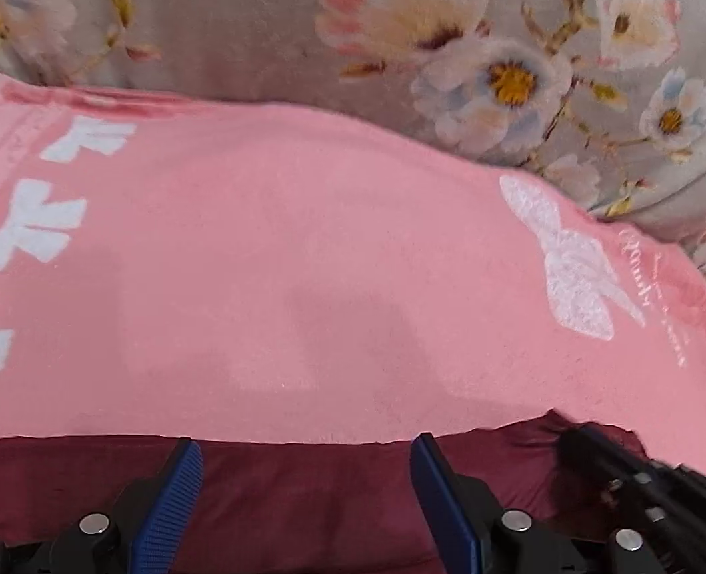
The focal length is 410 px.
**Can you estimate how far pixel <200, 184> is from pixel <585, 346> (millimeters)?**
around 427 millimeters

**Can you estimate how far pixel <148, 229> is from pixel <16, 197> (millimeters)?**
around 149 millimeters

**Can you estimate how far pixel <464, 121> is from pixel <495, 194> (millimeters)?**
around 109 millimeters

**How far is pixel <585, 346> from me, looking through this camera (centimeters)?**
around 39 centimeters

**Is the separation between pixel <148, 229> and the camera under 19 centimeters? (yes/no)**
no

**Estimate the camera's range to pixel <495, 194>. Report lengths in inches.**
around 21 inches

